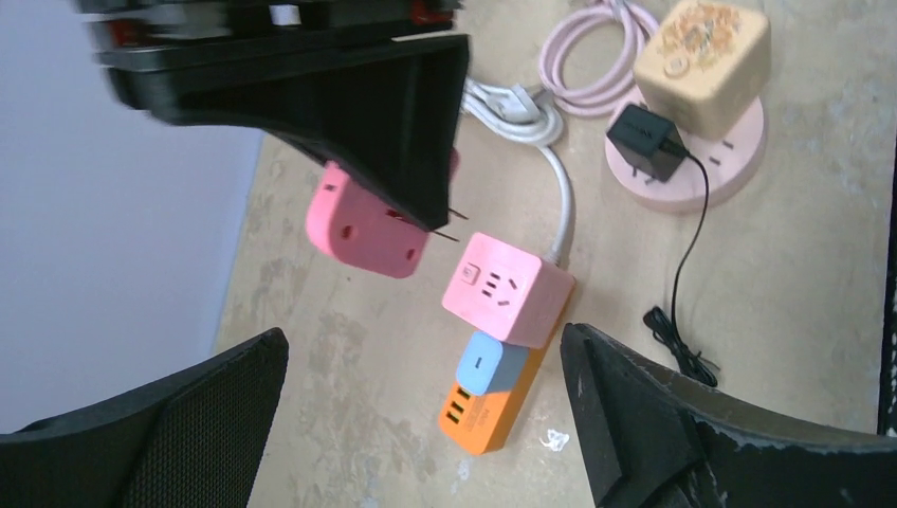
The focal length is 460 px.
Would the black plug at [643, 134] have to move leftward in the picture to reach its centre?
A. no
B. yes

B

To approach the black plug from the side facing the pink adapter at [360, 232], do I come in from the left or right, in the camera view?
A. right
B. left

B

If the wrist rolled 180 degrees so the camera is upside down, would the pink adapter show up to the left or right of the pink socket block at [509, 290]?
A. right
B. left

A

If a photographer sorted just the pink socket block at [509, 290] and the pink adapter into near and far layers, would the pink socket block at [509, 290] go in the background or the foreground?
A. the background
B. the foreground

A

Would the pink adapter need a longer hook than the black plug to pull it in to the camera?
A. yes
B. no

B

